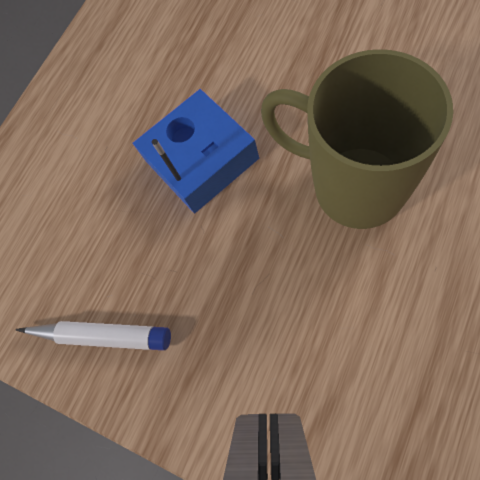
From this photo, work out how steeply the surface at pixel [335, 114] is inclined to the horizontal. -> 88°
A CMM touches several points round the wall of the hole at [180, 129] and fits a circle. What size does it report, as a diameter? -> 24 millimeters
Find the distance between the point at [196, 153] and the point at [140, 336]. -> 149 millimeters
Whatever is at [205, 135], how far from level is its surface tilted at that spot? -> 0°
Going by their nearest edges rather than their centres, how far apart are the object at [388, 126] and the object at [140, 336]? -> 153 millimeters
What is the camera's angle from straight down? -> 21°
